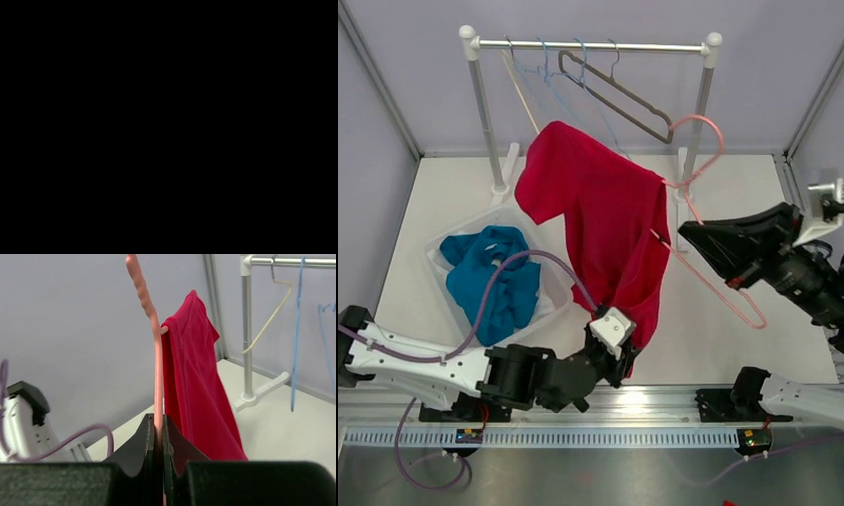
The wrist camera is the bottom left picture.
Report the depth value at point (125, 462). Approximately 3.0 inches.
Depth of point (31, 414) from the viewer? 17.4 inches from the camera.
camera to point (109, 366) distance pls It's about 33.8 inches away.
